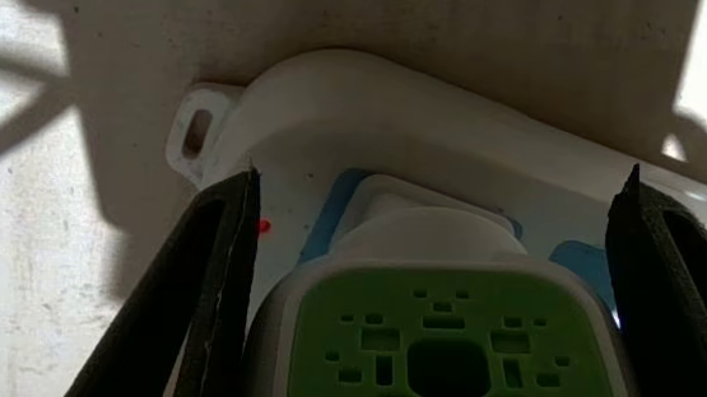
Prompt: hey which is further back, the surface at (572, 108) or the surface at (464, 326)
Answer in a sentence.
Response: I think the surface at (572, 108).

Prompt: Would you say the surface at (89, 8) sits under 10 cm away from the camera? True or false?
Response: False

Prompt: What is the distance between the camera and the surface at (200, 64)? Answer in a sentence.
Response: The surface at (200, 64) sits about 16.1 cm away.

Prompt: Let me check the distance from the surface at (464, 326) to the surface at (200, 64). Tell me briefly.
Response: Roughly 9.1 cm.

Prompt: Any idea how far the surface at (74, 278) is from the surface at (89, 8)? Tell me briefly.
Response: Best guess: 6.6 cm.

